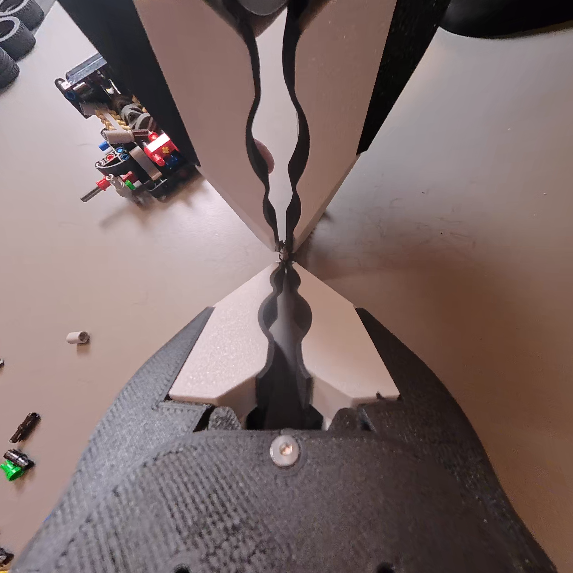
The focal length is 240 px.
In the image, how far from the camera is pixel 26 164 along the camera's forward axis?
0.680ft

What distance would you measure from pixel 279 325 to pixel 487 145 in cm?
18.9

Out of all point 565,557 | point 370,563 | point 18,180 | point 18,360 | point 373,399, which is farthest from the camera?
point 18,180

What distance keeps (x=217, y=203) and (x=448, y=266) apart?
0.161m

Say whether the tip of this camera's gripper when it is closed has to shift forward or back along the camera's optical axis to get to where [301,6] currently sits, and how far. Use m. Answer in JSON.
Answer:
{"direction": "back", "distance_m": 0.088}

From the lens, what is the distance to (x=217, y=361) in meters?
0.074

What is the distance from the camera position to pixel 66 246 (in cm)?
17.9

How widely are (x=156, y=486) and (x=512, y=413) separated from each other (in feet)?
0.527

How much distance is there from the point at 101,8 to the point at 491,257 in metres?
0.195

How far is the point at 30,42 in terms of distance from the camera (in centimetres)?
25.3

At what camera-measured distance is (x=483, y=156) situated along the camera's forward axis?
0.165 metres

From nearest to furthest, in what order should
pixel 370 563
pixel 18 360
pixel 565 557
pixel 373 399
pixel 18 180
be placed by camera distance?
pixel 370 563 → pixel 373 399 → pixel 565 557 → pixel 18 360 → pixel 18 180

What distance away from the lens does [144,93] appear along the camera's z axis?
0.069 metres

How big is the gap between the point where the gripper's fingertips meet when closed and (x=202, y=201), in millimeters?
83

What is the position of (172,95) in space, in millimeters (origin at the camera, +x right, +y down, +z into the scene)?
(-33, -55, 70)

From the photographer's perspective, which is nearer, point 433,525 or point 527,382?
point 433,525

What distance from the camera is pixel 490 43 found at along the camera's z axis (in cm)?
19.2

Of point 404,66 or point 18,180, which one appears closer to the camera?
point 404,66

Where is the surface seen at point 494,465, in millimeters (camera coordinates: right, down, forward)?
(101, 87, 116)

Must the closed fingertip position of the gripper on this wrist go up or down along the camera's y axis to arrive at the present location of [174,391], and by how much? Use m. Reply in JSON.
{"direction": "down", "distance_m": 0.043}

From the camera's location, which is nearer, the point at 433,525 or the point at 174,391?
the point at 433,525

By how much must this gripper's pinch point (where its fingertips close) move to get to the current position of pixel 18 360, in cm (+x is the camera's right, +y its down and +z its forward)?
(-17.5, 6.2, 0.4)

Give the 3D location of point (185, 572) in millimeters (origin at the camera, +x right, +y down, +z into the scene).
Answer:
(-16, 46, 38)

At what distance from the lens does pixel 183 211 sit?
17.8 cm

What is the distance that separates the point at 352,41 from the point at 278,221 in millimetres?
107

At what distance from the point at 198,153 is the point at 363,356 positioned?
88 mm

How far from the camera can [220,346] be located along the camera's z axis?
79 mm
